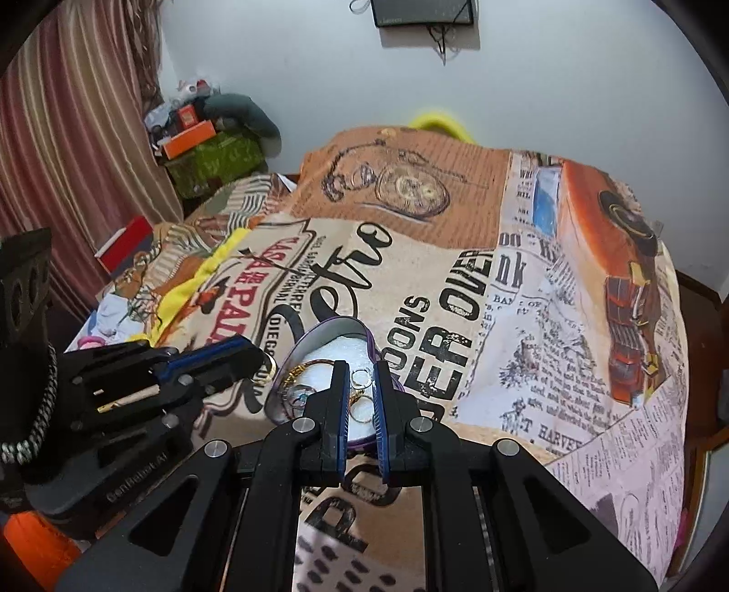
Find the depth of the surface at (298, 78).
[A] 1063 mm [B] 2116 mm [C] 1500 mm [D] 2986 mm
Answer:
A
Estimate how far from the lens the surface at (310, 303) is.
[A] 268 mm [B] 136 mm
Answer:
A
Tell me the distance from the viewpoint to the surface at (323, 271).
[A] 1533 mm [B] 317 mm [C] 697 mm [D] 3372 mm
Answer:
B
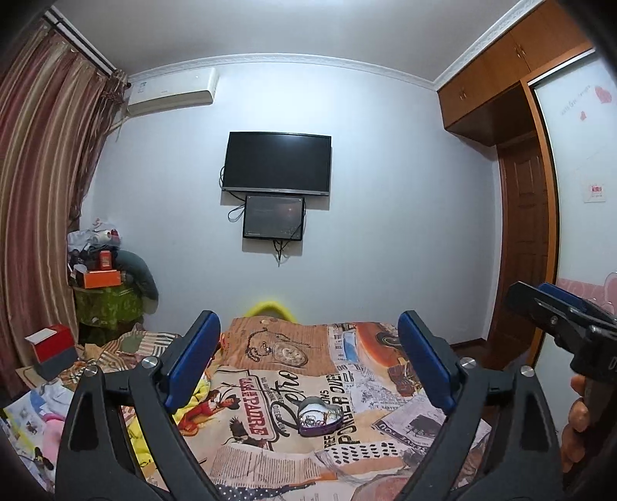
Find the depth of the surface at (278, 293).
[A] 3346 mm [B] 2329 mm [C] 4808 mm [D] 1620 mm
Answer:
D
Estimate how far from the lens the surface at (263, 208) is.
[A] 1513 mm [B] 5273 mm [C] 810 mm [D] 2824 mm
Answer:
A
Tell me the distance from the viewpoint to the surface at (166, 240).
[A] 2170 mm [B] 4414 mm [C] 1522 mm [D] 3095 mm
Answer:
C
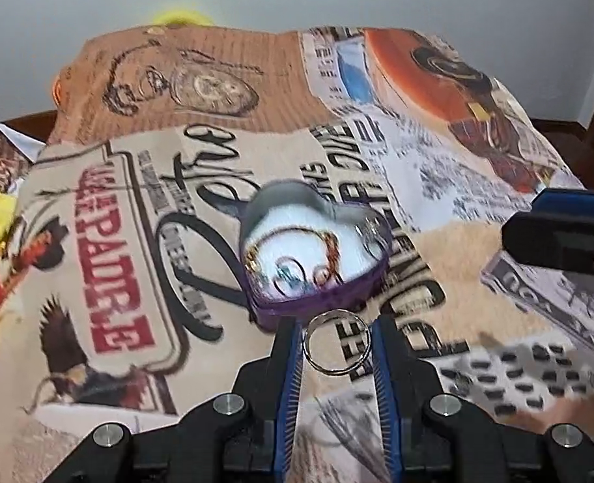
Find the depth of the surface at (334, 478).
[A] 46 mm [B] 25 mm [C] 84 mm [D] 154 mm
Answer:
D
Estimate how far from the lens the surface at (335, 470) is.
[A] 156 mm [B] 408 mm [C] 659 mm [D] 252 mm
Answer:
A
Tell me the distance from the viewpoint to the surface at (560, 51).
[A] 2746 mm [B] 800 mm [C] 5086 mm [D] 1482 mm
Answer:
D
